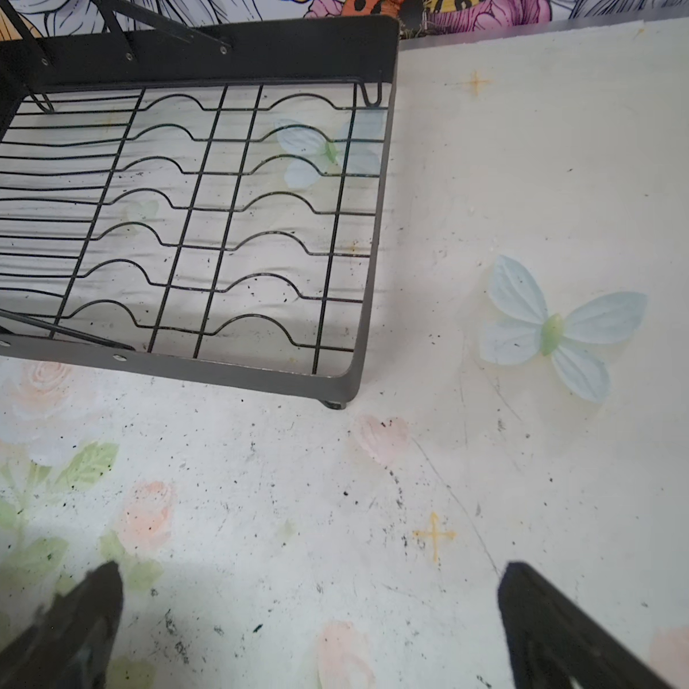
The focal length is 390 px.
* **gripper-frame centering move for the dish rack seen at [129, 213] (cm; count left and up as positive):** (16, 5)
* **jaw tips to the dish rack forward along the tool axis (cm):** 30
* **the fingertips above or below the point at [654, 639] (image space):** above
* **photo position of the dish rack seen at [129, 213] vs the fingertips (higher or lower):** higher
